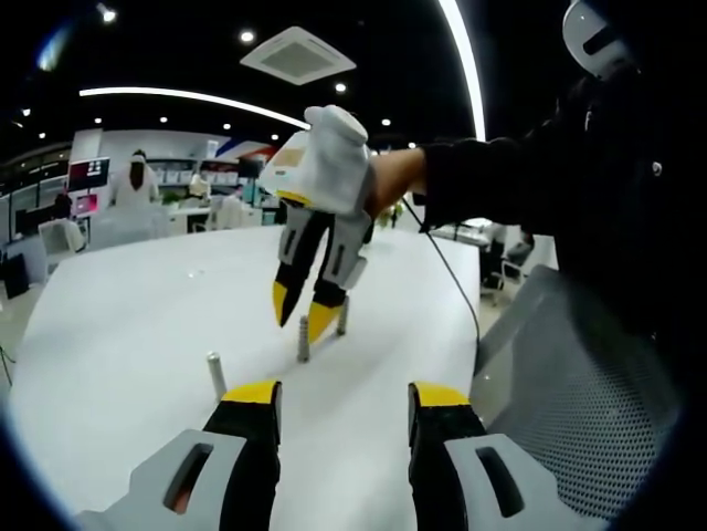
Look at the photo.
- Check if the point at 185,163 is closer to camera than the point at 301,189. Yes or no?
- no
- Distance, the point at 185,163 to the point at 301,189 (cm)? Roughly is fine. Write numbers in words.
- five hundred twenty-seven centimetres
- Tell me the depth offset from the point at 250,376 to the point at 168,154. Answer in cm. Roughly is fine. Write numbers in words.
- two hundred ninety-seven centimetres
- depth of the point at 256,395
Answer in cm. Roughly is fine. Write numbers in words.
- eight centimetres
- Next: the point at 487,293 or the point at 331,169, which is closer to the camera?
- the point at 331,169
- How far is the point at 487,293 away from the point at 250,376 (cm)? Roughly is fine. Write numbers in words.
- three hundred fifty-eight centimetres
